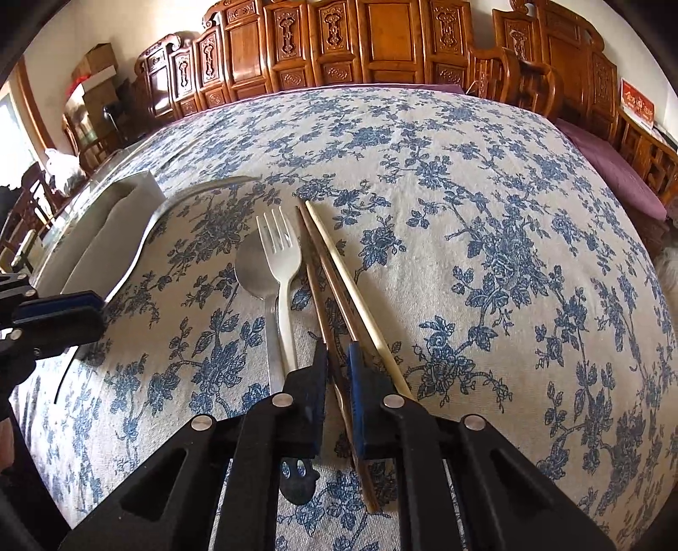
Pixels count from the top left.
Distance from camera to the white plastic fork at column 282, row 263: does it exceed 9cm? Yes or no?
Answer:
yes
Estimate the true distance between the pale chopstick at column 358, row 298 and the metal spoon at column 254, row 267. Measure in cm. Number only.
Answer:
7.6
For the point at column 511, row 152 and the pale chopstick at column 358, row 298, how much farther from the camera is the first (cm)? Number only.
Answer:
9.2
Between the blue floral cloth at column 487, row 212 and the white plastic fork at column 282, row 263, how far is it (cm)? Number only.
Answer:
16.2
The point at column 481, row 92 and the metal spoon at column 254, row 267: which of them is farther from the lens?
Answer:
point at column 481, row 92
